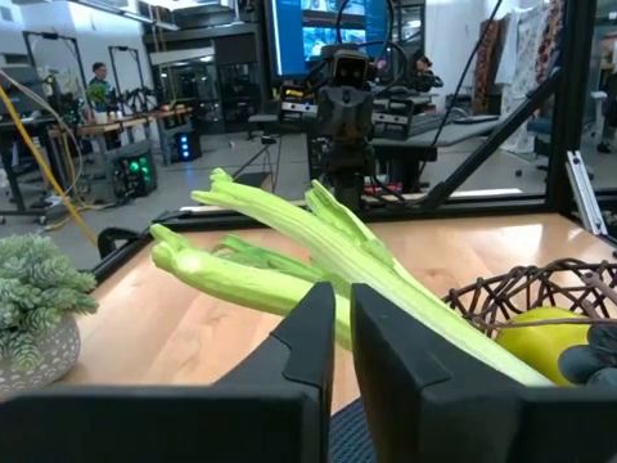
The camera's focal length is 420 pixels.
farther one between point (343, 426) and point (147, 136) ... point (147, 136)
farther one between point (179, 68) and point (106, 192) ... point (179, 68)
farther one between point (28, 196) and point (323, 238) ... point (28, 196)
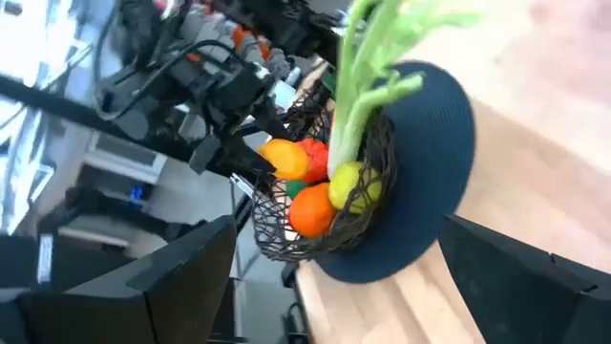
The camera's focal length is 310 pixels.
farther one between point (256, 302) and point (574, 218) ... point (256, 302)
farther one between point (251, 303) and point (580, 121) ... point (251, 303)
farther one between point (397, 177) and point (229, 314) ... point (229, 314)
